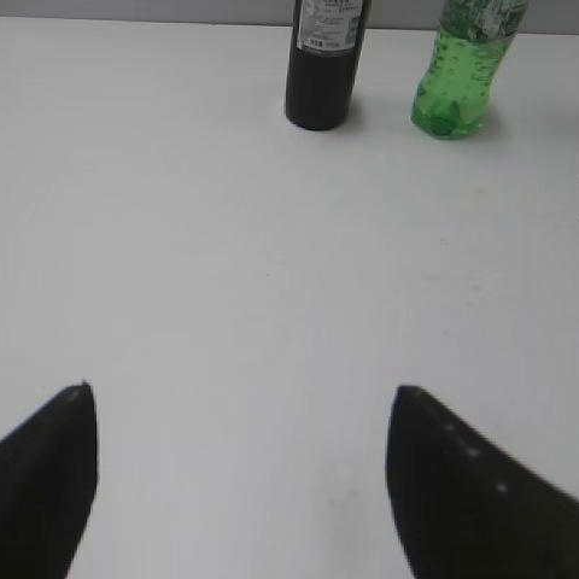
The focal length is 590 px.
Operator: Estimate how far from the lens the green bottle near <478, 29> is. Round it.
Robot: 45 centimetres from the camera.
Operator: to point at the green bottle near <478, 29> how must the gripper move in left right and up down
Round it.
Robot: The move is 18 centimetres right and 8 centimetres up.
